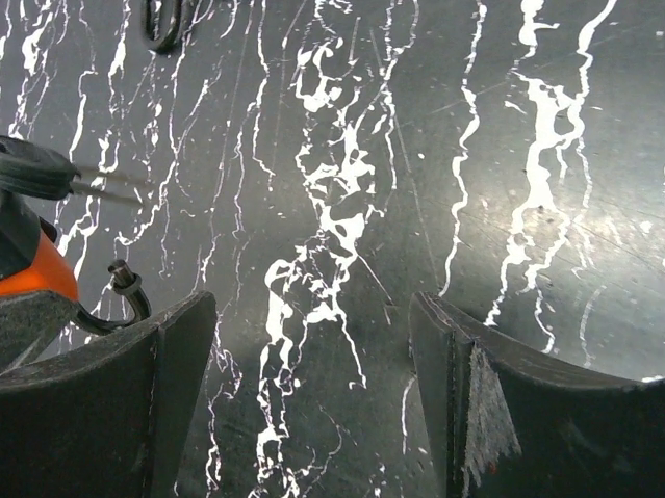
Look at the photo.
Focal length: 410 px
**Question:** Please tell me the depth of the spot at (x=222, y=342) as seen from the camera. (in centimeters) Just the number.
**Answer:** 27

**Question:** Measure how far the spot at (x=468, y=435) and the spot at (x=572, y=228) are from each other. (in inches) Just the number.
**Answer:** 5

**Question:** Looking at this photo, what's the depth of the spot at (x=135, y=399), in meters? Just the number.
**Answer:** 0.09

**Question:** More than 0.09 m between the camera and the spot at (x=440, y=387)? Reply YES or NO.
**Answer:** YES.

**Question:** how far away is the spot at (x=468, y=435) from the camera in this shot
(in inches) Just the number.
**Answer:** 4

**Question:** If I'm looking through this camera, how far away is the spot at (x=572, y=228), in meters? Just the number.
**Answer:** 0.19

